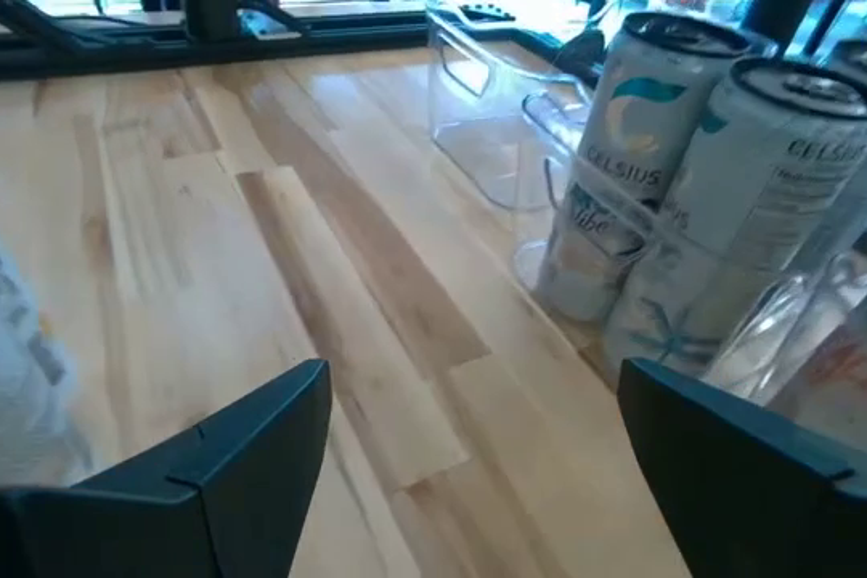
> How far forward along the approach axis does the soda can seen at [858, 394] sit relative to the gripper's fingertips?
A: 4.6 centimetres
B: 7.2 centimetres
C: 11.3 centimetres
B
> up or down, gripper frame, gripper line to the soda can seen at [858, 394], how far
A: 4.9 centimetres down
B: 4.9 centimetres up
A
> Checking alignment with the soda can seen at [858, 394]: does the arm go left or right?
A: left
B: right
B
